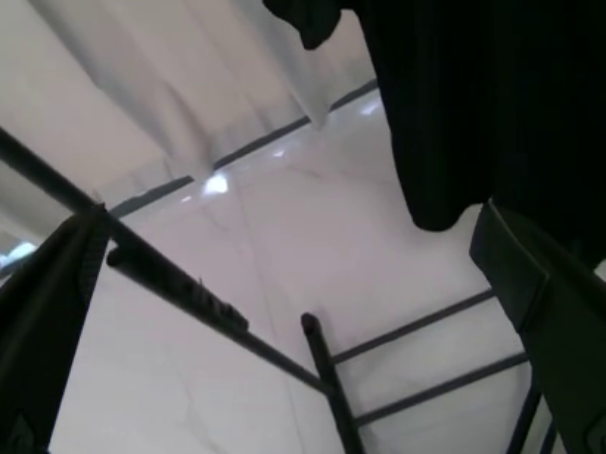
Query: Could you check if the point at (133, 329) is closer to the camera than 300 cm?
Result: Yes
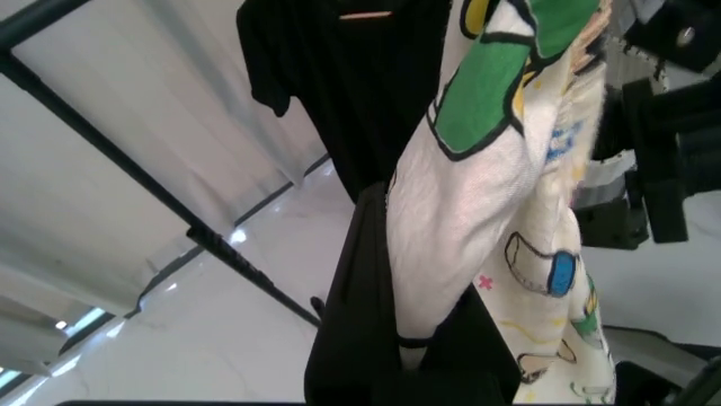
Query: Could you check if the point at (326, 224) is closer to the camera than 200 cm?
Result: Yes
